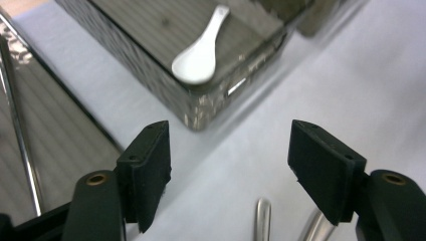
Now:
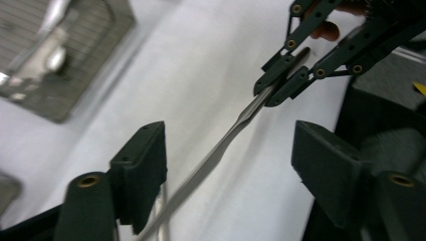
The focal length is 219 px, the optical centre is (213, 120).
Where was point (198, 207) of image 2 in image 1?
out of view
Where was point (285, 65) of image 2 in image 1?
moved
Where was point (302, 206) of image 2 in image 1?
out of view
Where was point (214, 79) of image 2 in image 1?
[348, 136]
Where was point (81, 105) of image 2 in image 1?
[217, 120]
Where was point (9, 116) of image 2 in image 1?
[150, 108]
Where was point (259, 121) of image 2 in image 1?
hidden
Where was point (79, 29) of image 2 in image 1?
[228, 45]
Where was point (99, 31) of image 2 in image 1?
[263, 58]
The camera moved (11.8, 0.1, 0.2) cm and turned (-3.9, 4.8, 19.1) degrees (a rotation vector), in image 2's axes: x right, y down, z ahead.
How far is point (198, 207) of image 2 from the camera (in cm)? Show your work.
Same point in image 1: out of view, so can't triangulate
Estimated depth ≈ 19.5 cm
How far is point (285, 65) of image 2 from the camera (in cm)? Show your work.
Same point in image 1: it moved, so can't triangulate
Estimated depth ≈ 16.2 cm
